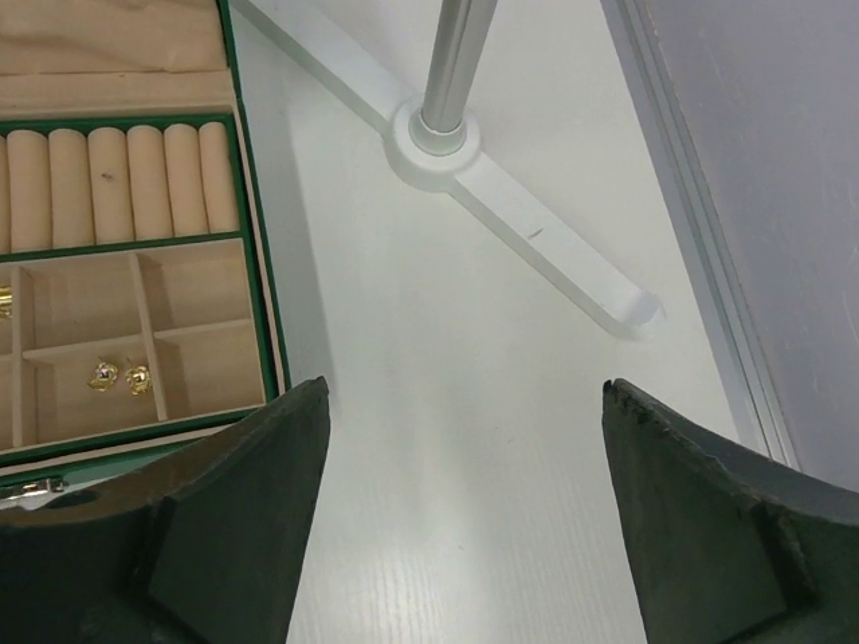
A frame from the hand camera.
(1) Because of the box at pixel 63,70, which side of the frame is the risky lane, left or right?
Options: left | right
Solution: left
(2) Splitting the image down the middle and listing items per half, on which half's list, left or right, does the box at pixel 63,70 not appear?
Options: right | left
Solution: right
